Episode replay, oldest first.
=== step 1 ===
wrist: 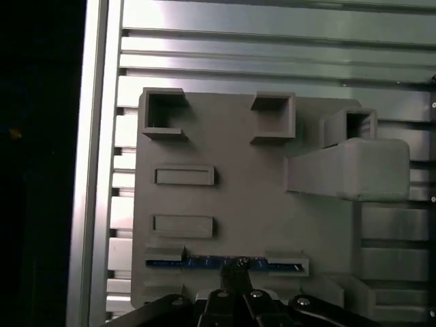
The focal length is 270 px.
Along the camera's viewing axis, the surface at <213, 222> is 0.248 m out.
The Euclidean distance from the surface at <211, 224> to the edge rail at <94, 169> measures 0.127 m.
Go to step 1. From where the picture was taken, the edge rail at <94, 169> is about 0.263 m away.
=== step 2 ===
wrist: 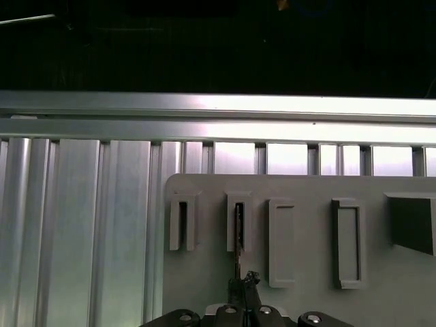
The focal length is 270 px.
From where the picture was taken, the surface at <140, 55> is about 0.994 m away.
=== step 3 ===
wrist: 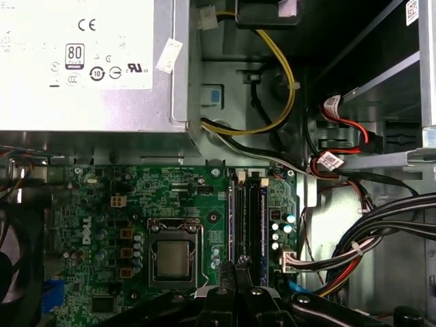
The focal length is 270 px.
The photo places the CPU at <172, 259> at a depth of 0.252 m.
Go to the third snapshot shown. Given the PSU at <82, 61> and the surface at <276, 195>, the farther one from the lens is the surface at <276, 195>.
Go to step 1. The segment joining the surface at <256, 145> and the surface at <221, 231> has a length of 0.088 m.
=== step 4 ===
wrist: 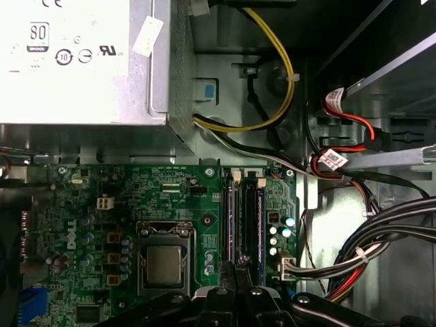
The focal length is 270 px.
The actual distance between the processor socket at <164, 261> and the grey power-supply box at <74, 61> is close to 0.180 m.
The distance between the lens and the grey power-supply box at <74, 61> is 0.104 m.
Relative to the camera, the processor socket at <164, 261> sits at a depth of 0.235 m.
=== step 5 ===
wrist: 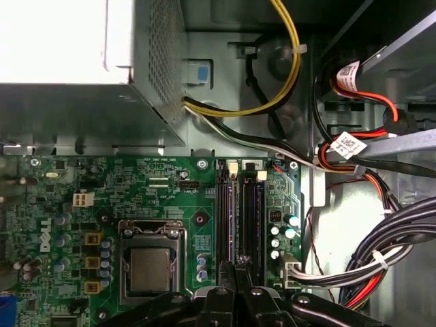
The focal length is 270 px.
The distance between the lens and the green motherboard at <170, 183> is 0.215 m.
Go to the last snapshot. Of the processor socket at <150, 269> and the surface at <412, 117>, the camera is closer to the surface at <412, 117>.
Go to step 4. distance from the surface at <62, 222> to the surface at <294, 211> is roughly 0.209 m
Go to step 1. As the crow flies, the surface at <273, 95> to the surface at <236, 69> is 0.066 m.
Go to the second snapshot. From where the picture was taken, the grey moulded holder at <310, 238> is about 0.189 m away.
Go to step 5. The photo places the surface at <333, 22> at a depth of 0.210 m.
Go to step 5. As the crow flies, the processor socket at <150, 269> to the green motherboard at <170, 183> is 0.067 m.
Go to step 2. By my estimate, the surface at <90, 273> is 0.196 m from the camera.
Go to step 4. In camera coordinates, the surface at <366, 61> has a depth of 0.165 m.
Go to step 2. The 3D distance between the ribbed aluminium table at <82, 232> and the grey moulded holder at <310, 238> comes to 0.165 m.
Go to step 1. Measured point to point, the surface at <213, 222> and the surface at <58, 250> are 1.012 m apart.
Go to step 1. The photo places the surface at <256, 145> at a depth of 0.256 m.
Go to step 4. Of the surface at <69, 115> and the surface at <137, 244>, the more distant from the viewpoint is the surface at <137, 244>.
